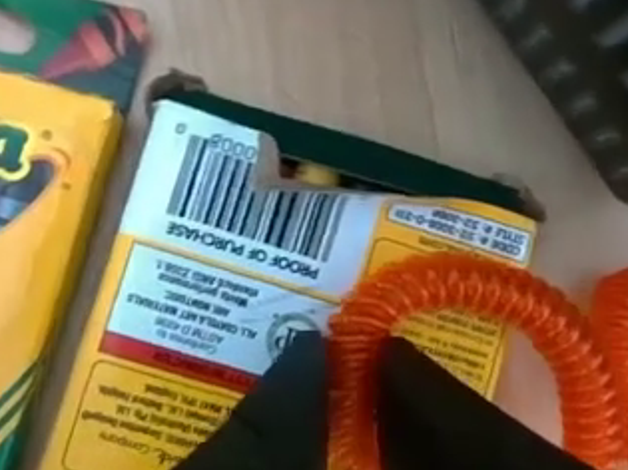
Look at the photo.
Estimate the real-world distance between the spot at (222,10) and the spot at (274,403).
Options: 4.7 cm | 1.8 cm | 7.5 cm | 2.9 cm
7.5 cm
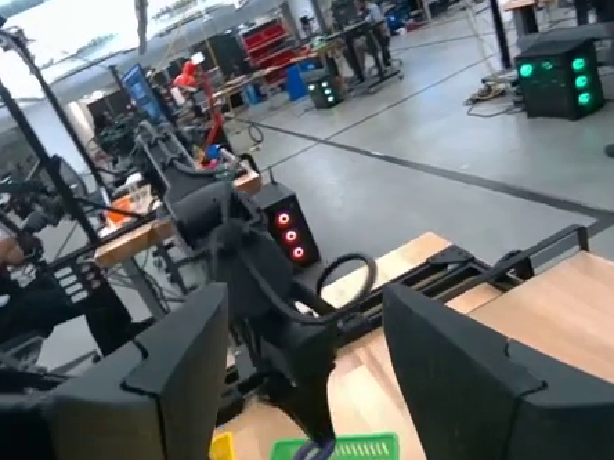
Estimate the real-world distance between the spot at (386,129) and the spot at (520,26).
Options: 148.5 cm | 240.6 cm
148.5 cm
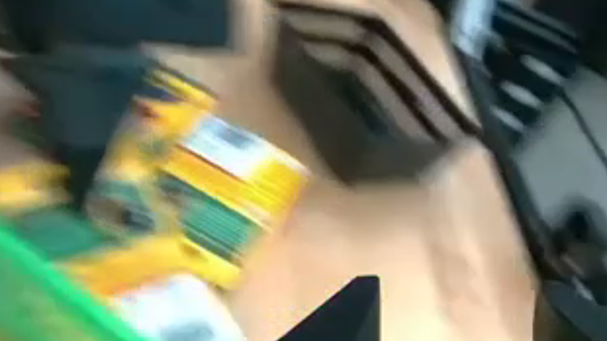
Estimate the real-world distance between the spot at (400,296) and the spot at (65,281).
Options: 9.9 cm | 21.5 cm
21.5 cm
